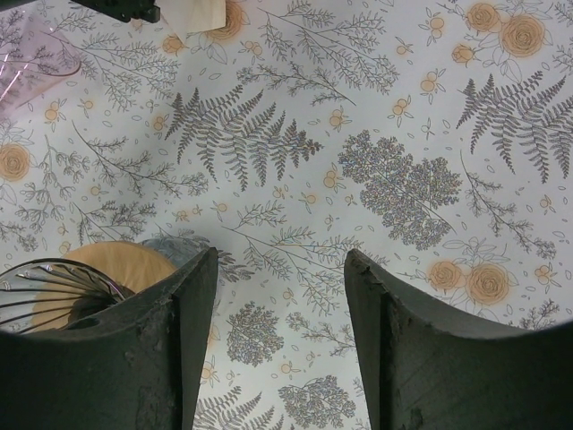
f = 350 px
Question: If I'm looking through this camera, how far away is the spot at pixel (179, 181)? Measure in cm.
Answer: 35.3 centimetres

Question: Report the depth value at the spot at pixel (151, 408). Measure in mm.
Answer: 77 millimetres

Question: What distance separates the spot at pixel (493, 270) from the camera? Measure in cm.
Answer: 33.2 centimetres

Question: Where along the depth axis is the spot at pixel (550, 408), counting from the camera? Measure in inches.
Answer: 1.6 inches

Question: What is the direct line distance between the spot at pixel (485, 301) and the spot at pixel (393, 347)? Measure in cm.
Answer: 30.1 centimetres

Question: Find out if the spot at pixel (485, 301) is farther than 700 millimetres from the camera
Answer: nope

